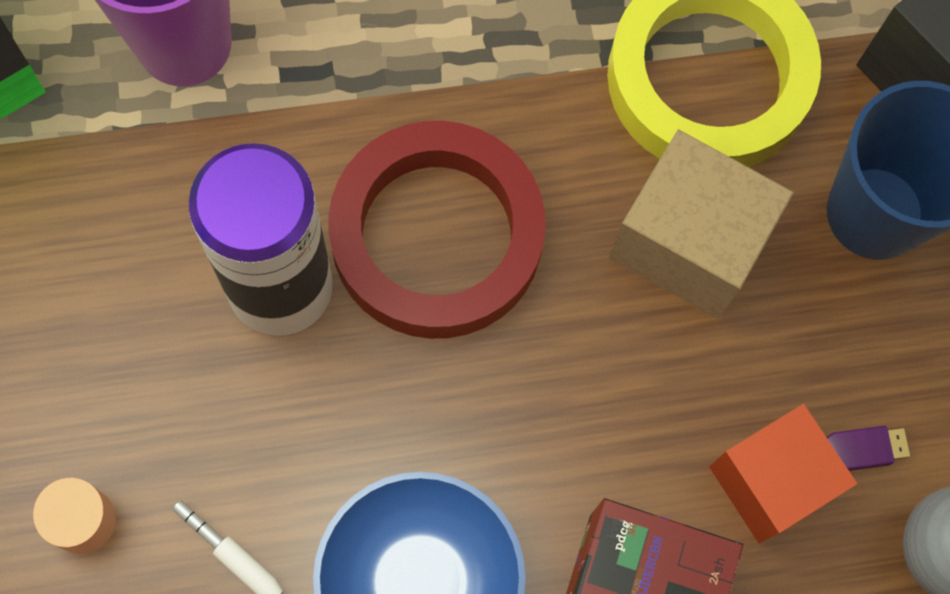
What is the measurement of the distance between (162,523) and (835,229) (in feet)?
1.209

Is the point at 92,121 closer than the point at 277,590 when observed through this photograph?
No

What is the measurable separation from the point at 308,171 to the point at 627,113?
0.551 feet

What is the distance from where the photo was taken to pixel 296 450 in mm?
733

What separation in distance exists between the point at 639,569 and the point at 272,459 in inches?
7.52

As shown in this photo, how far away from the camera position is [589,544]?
664 millimetres

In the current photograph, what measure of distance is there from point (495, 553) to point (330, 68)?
0.884 feet

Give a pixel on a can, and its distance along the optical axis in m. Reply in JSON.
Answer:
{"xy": [263, 237], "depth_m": 0.622}

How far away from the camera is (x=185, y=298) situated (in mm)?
752

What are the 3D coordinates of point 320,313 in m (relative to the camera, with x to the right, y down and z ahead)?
(-0.077, 0.008, 0.744)

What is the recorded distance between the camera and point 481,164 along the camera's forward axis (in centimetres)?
75.1

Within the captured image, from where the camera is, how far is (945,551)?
679 millimetres

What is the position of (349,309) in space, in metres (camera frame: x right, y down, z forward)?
(-0.063, 0.006, 0.753)

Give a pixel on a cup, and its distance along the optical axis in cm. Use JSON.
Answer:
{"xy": [895, 172], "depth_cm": 77.6}

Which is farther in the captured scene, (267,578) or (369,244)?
(369,244)

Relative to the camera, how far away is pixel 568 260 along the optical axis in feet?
2.505

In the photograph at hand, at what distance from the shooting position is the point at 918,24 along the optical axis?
2.392 ft

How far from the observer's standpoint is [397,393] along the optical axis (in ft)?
2.435
